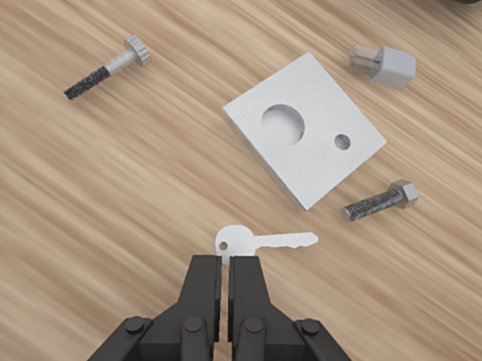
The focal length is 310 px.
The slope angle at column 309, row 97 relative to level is 0°.
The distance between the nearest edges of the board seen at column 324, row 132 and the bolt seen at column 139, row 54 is 4.2 cm.
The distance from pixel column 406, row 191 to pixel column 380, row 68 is 6.8 cm.
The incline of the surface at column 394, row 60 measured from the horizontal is 0°.
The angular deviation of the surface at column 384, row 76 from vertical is 1°.
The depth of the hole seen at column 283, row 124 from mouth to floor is 0.6 cm.
